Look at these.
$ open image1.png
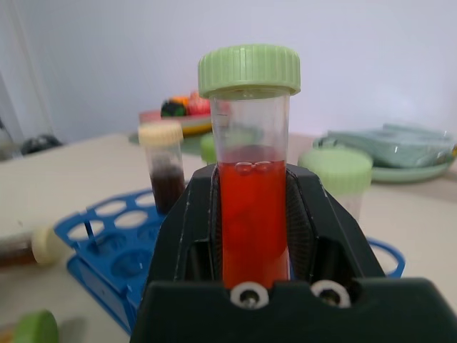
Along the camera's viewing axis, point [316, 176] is 3 inches out.
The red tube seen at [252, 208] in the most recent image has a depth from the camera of 3 inches.
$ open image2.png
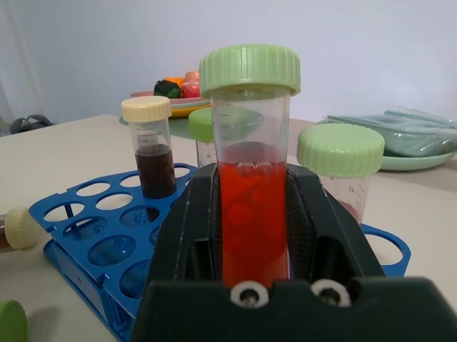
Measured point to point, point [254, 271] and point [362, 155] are 2 inches apart.
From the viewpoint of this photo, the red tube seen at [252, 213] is 4 inches away.
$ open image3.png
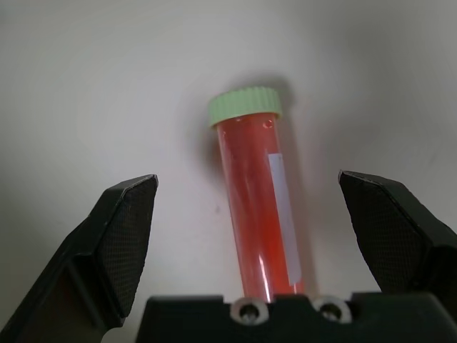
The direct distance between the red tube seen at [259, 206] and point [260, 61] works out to 3 inches.
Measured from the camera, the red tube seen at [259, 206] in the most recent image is 5 inches away.
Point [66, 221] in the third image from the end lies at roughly 9 inches from the camera.
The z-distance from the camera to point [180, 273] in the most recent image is 5 inches.
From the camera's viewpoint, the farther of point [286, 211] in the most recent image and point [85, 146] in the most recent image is point [85, 146] in the most recent image.
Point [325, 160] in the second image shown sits 4 inches from the camera.
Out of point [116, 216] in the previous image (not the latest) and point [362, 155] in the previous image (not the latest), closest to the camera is point [362, 155] in the previous image (not the latest).
